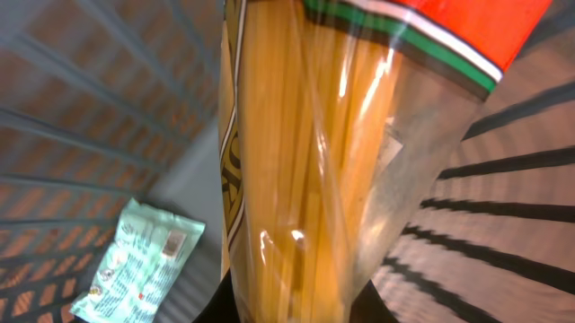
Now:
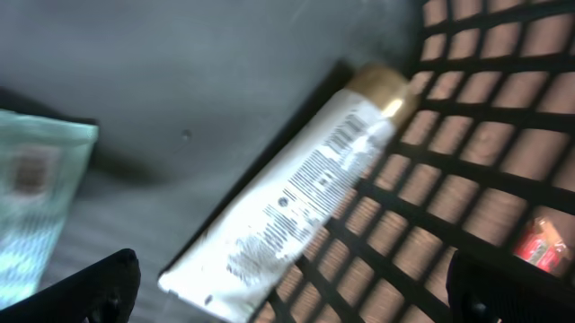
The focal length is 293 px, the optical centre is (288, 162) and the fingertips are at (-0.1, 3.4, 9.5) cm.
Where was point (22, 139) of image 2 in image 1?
[173, 228]
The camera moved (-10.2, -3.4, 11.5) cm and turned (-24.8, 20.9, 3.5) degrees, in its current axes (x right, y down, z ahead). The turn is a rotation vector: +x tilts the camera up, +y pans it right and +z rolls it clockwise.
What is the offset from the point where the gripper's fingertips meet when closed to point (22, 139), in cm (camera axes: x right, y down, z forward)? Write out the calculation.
Same point in image 1: (173, 228)
Lens distortion: small
Without the rotation = (173, 228) rotated by (24.8, -20.9, -3.5) degrees = (24, 111)
Shift in y = 111 - 139 = -28 px
Pixels from centre = 111 - 162 = -51 px
Depth = (focal length * move down - pixels from centre * move ahead) / shift = (293 * (-3.4) - (-51) * 11.5) / (-28) = (-996.2 - (-586.5)) / (-28) = -409.7 / (-28) = 14.6 cm
Right of the camera ≈ -13.4 cm
Down from the camera ≈ -1.2 cm
Offset = (right, down, depth) - fingertips = (-13.4, -1.2, 14.6) - (-0.1, 3.4, 9.5) = (-13.3, -4.6, 5.1) cm
Would closing now pinch that exact spot? no
